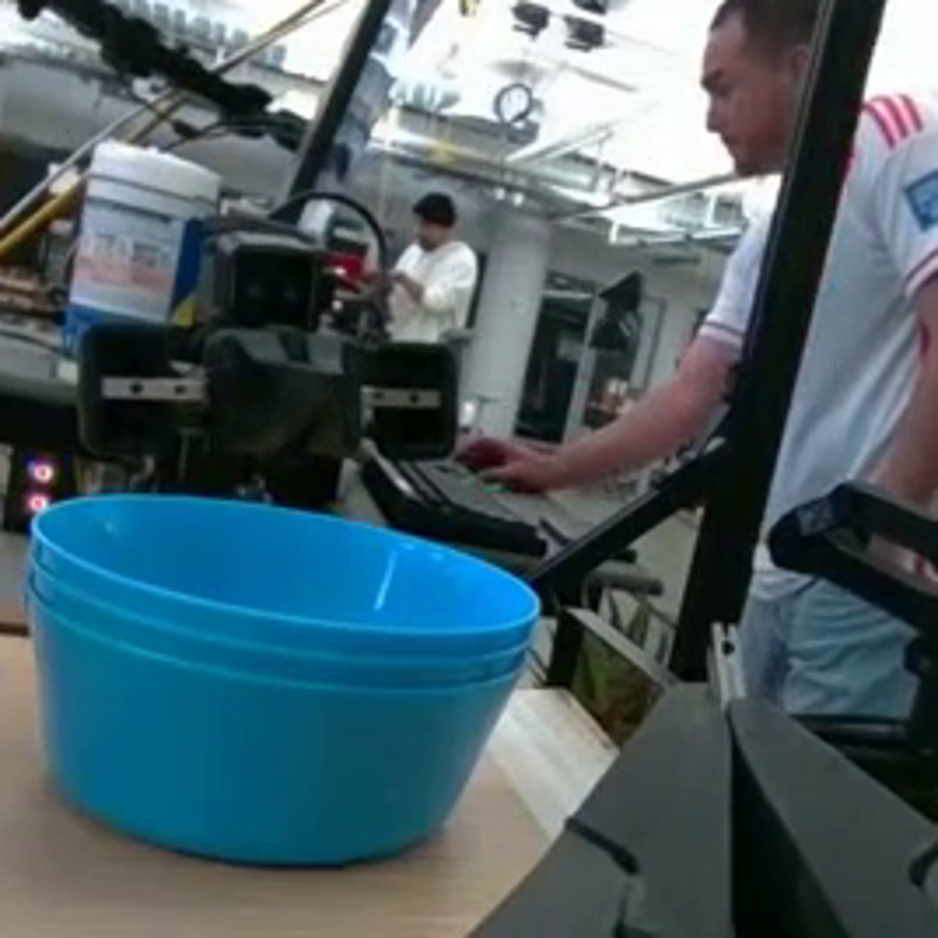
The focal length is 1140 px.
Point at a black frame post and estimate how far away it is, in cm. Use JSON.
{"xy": [789, 288], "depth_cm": 81.2}
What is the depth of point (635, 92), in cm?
417.6
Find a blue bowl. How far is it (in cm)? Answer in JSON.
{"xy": [253, 768], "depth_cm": 25.6}
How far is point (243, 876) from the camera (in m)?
0.254
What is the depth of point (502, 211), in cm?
432.5
